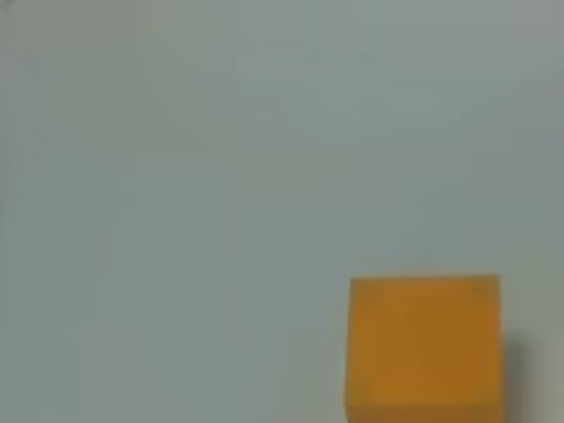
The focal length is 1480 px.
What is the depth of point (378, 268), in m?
0.447
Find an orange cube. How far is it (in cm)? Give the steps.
Pixel: (424, 336)
Opposite edges: (346, 378), (502, 378)
Apparent span = 502 − 346 = 156 px
Actual span ≈ 4.0 cm
Distance from the camera = focal length × actual span / apparent span = 1480 × 4.0 / 156 = 37.9 cm
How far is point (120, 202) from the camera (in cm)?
47.7
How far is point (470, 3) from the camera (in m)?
0.516
